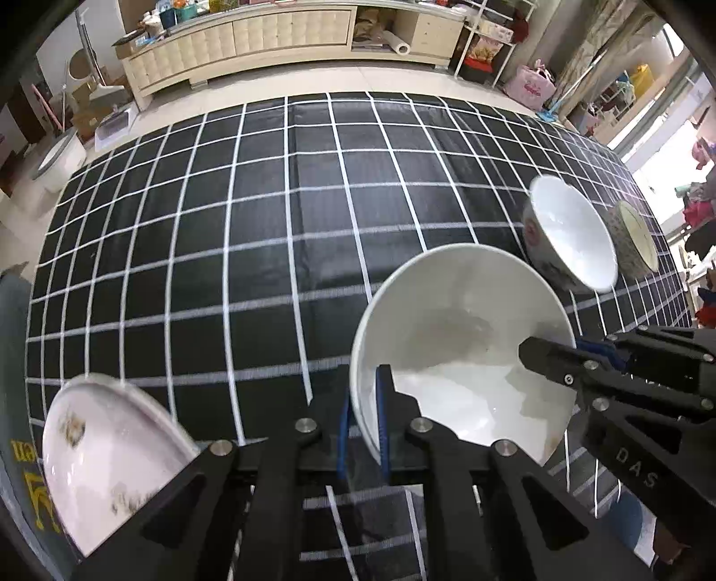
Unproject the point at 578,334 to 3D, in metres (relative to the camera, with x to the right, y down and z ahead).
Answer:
(0.213, 0.034, 0.205)

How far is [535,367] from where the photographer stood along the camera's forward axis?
115mm

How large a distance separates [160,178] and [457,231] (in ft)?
0.963

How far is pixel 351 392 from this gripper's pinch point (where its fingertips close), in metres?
0.040

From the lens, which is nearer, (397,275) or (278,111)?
(397,275)

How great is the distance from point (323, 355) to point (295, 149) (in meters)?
0.190

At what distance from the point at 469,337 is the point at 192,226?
0.730ft

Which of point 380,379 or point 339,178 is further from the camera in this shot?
point 339,178

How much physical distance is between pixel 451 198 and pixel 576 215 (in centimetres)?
13.6

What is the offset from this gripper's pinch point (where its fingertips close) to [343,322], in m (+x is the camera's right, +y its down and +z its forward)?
(-0.011, -0.020, 0.052)

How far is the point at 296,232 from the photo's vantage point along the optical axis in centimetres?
19.9

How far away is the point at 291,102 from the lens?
0.253m

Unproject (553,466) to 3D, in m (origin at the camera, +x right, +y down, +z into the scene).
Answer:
(0.168, 0.146, 0.162)

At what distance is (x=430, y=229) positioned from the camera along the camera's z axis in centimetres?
21.5

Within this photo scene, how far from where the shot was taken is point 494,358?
0.143 meters

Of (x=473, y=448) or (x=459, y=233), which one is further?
(x=459, y=233)

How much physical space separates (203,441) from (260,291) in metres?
0.114

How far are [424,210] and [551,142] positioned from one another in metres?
0.326

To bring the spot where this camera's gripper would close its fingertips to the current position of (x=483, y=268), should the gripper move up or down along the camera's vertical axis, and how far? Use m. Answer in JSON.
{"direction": "up", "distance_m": 0.050}

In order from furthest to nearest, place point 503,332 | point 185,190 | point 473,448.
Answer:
point 185,190, point 503,332, point 473,448

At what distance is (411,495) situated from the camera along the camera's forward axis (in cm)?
15.0

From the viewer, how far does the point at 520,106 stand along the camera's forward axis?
114.5cm

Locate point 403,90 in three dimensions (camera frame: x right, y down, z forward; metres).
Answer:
(0.193, -0.963, 0.977)

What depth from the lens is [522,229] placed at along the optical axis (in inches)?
9.12

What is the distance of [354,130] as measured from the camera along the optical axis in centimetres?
24.5

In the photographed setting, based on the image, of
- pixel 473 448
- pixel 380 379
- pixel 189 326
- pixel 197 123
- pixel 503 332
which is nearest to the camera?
pixel 473 448

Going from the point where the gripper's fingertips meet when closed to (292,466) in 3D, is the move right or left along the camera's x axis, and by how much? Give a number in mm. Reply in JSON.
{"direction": "left", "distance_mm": 17}
